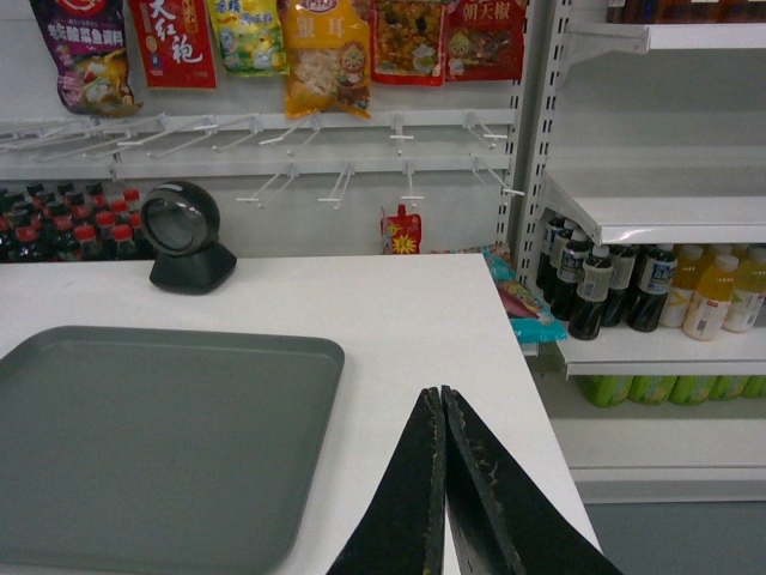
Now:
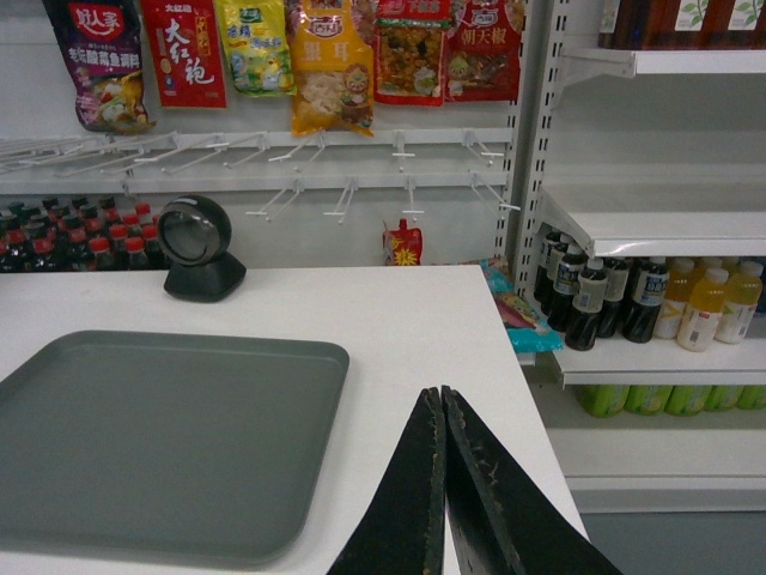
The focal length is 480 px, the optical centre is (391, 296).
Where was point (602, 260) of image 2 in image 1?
[608, 247]
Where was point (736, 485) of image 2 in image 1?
[741, 476]
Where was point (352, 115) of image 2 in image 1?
[348, 96]
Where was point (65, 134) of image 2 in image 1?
[47, 117]
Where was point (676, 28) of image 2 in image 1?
[692, 0]
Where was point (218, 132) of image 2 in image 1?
[208, 114]
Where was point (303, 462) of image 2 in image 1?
[295, 470]
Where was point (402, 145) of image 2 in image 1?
[400, 127]
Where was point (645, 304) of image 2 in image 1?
[651, 293]
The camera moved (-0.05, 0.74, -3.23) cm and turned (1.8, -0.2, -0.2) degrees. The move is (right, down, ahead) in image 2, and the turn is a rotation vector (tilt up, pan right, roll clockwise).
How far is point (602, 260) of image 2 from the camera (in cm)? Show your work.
In image 1: (608, 247)
Lens distortion: small
With the camera's turn undone = (608, 247) rotated by (-1.8, 0.2, 0.2) degrees = (610, 263)
Parallax in x = 610 − 602 = 8 px, too small to triangulate
Estimated depth ≈ 96.5 cm
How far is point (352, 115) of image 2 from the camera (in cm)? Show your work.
In image 1: (348, 96)
Lens distortion: small
With the camera's turn undone = (348, 96) rotated by (-1.8, 0.2, 0.2) degrees = (351, 113)
Parallax in y = 113 − 115 = -2 px, too small to triangulate
Estimated depth ≈ 98.6 cm
